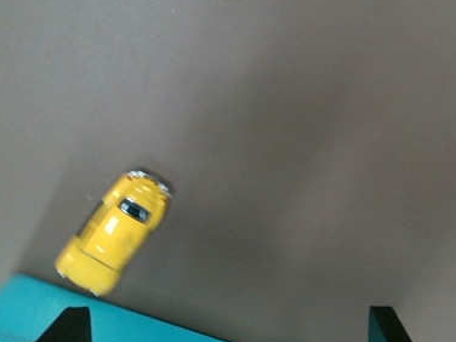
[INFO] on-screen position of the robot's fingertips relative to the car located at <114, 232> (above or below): below
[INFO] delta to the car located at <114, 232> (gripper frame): left by 10.4 centimetres, down by 2.9 centimetres and forward by 19.8 centimetres
